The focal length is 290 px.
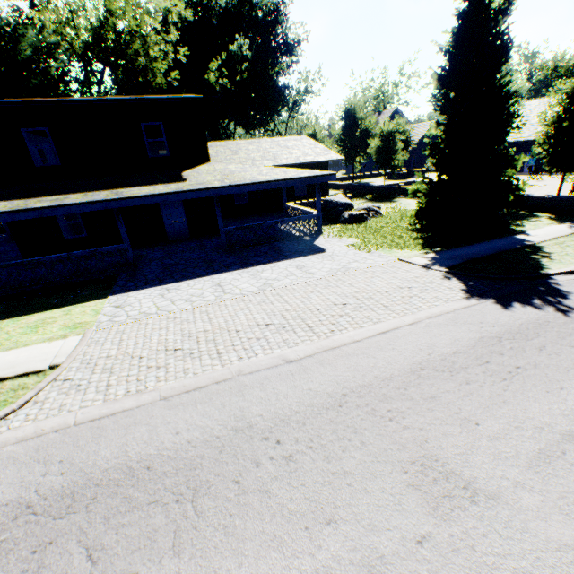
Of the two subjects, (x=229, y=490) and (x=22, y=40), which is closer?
(x=229, y=490)

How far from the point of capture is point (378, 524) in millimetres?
3080

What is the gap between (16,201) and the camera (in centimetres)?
1068

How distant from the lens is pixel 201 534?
313 cm

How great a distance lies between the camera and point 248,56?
4456 cm

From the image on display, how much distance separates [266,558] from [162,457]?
193cm

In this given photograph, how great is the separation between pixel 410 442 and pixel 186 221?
16.0 metres

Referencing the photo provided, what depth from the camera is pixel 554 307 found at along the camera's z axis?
21.8 feet

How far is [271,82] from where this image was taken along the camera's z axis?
148ft

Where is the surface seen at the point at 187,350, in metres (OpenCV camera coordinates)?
(-2.18, 1.39, 6.31)

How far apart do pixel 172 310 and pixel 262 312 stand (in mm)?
2751

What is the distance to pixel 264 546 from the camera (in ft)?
9.79

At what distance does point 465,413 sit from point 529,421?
784mm

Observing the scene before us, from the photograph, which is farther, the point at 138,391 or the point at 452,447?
the point at 138,391

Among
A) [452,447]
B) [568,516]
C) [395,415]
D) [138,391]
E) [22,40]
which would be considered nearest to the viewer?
[568,516]

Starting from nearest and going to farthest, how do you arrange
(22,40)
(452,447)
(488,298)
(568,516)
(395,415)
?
(568,516)
(452,447)
(395,415)
(488,298)
(22,40)

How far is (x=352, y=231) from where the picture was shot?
48.4 ft

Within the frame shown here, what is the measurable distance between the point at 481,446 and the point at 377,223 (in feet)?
45.4

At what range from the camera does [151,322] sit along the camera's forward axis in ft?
25.4

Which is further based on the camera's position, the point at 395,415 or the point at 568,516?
the point at 395,415

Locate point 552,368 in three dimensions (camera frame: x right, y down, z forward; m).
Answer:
(4.55, 1.39, 4.91)

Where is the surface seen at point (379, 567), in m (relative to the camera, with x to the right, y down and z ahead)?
(0.89, 2.70, 2.76)

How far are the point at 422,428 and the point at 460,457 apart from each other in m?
0.54
